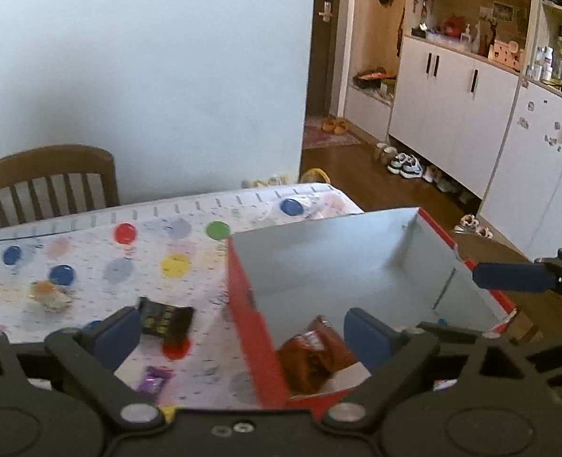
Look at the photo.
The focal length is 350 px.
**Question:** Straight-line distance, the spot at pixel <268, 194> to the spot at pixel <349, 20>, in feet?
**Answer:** About 8.6 ft.

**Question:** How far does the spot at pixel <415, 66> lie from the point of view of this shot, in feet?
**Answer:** About 7.0 ft.

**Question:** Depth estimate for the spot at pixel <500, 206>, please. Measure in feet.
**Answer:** About 5.9 ft.

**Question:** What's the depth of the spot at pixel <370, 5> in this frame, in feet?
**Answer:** About 8.3 ft.

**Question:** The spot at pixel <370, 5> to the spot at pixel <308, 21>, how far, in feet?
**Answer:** About 6.3 ft.

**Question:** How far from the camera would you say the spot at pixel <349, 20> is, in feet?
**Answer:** About 8.4 ft.

